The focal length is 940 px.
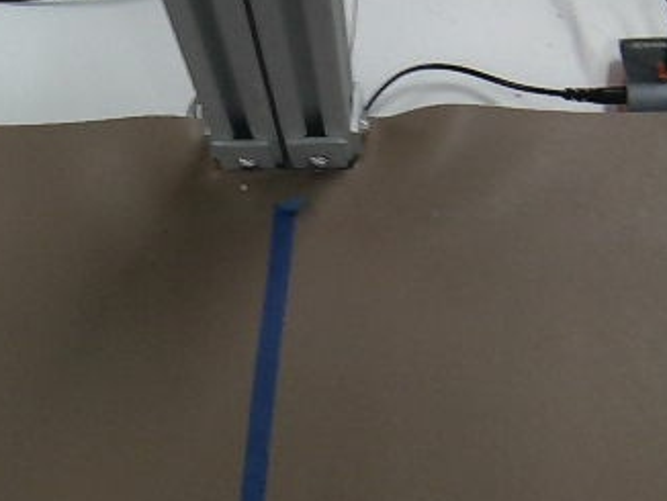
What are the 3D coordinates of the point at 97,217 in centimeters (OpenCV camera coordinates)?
(-11.4, -1.6, 44.9)

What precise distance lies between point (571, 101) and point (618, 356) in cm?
22.7

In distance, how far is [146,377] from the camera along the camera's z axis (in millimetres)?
405

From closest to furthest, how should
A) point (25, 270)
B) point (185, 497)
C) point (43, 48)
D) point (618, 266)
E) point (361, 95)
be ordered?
point (185, 497) → point (618, 266) → point (25, 270) → point (361, 95) → point (43, 48)

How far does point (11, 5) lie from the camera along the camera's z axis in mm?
672

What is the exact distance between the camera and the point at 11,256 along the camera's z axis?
0.44 metres

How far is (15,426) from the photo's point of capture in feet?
1.32

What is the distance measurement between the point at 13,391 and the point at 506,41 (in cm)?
36.9

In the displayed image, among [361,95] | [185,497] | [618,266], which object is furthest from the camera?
[361,95]

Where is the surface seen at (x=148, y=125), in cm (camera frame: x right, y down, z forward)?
(-9.2, -6.2, 47.0)

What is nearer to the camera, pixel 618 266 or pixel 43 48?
pixel 618 266

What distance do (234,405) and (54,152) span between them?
0.17 m

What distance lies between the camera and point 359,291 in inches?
16.26

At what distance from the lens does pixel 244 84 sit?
37.9cm

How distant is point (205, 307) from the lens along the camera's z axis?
418 millimetres

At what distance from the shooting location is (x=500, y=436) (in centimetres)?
37.6

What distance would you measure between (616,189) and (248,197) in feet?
0.54

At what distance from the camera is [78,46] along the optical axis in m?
0.65

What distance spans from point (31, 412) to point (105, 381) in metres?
0.04

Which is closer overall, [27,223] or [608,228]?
[608,228]

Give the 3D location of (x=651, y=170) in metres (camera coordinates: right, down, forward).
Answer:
(0.138, -0.034, 0.426)

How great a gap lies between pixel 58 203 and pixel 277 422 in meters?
0.16
